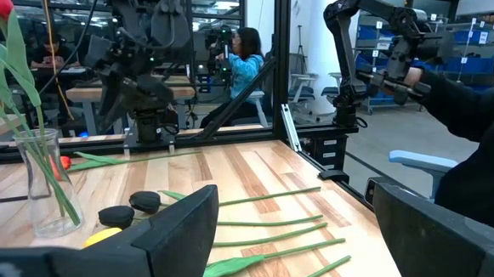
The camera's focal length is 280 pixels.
1. What translation, sideways and vertical only, points the jaws at the leaf seen at x=229, y=266? Measure in centimeters. Round it. Use a full sentence.
The lateral and vertical move bringing the gripper in line with the leaf seen at x=229, y=266 is 7 cm to the left and 20 cm down.
2. What's the forward offset of the leaf seen at x=229, y=266 from the fingertips along the tool axis? Measure in centimeters. Round it. Use a full sentence.
Projected onto the approach axis, the distance from the fingertips to the leaf seen at x=229, y=266 comes to 18 cm.
